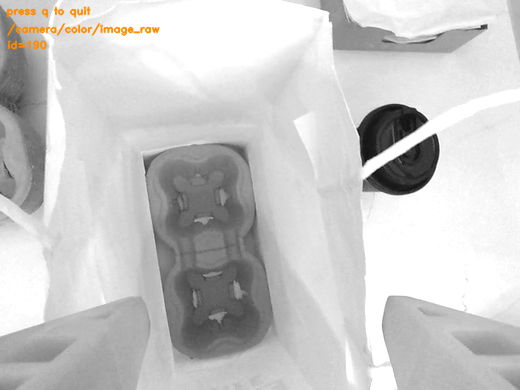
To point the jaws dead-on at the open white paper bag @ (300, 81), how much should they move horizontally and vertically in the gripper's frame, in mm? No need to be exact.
Right 18 millimetres / up 53 millimetres.
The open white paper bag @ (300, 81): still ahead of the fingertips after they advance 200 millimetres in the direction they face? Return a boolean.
False
